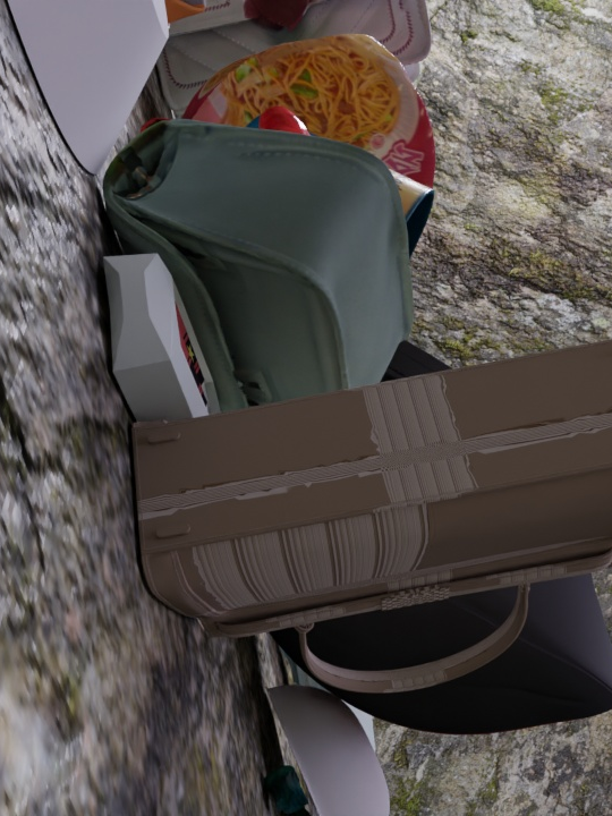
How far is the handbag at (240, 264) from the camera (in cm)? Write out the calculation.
Edges: (111, 225), (407, 225)
Physical size ≈ 11.9 cm
Apparent size = 407 - 111 = 296 px
Focal length ≈ 1040 px
Distance = focal length × physical size / apparent size = 1040 × 11.9 / 296 = 41.8 cm
